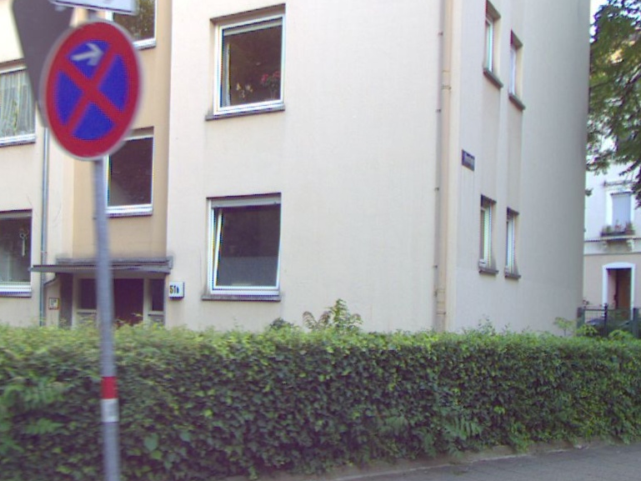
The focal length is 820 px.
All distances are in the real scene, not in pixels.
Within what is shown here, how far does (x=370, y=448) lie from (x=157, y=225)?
7.35 m

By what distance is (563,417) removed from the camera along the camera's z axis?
9.60 m

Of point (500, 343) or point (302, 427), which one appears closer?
point (302, 427)

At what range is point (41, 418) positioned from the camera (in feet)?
16.7

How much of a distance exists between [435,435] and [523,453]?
93 cm

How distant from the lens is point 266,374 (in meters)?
6.44

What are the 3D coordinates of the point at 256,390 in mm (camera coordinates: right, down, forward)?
(-510, 1141, 6451)

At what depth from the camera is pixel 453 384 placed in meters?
8.21

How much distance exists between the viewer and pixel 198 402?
599cm

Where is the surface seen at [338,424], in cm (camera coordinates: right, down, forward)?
(14, 154, 718)

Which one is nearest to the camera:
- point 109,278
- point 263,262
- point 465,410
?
point 465,410

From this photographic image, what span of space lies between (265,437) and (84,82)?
380 cm

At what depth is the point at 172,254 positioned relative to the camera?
1324cm

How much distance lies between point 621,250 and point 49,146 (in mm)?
41273

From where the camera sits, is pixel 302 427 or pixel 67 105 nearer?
pixel 67 105

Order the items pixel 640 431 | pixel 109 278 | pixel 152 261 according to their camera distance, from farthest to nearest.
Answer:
pixel 109 278
pixel 152 261
pixel 640 431

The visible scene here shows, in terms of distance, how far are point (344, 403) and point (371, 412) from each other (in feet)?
1.16

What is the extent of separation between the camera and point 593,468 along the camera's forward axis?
25.4 ft

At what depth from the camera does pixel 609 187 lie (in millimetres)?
42862

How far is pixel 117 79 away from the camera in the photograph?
3.45 meters

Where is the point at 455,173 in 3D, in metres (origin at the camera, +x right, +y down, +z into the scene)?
(1.76, -0.84, 11.68)

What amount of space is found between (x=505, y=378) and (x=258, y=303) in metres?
4.68
